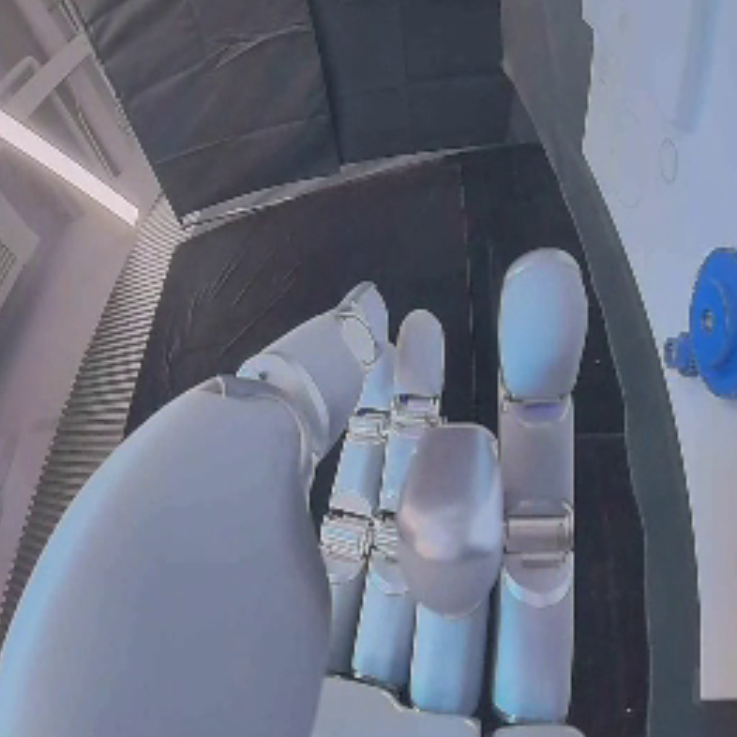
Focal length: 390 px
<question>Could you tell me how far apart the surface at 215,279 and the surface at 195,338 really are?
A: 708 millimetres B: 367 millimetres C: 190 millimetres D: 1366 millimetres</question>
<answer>C: 190 millimetres</answer>
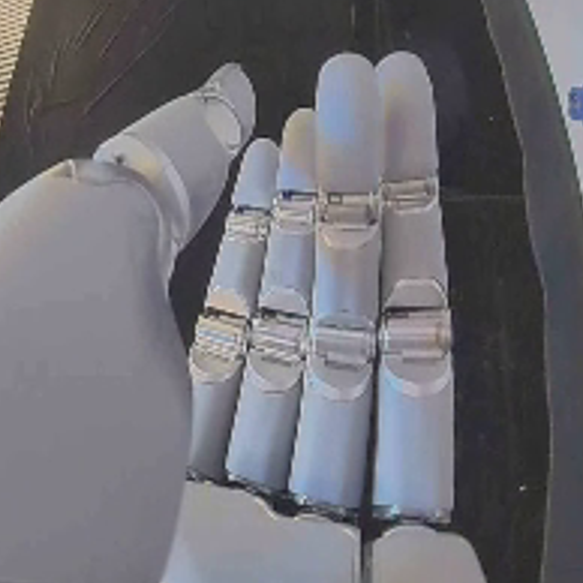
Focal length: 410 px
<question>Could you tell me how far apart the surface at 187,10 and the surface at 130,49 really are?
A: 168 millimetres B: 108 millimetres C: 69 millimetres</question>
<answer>A: 168 millimetres</answer>
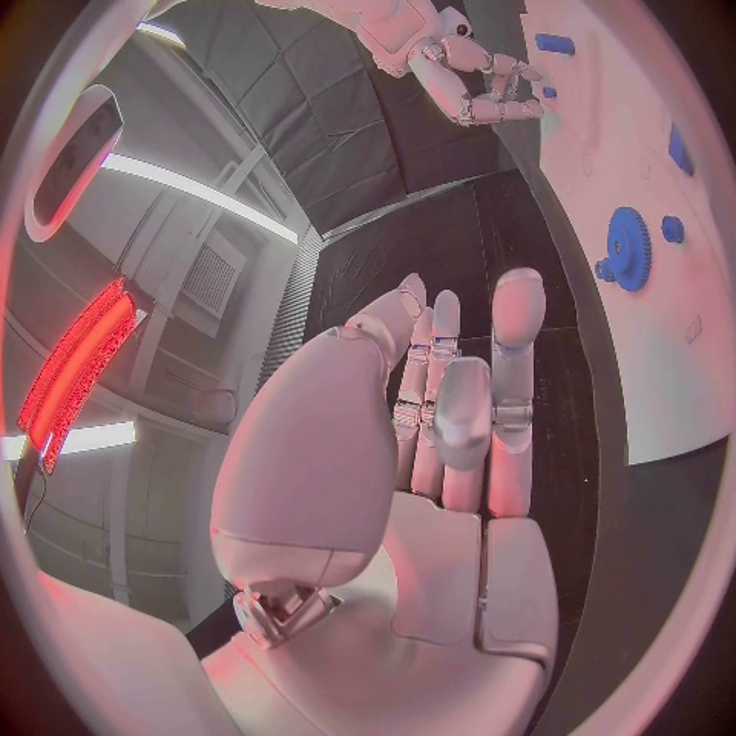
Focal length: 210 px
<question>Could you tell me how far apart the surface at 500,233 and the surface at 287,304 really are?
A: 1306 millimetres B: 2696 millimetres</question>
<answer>A: 1306 millimetres</answer>
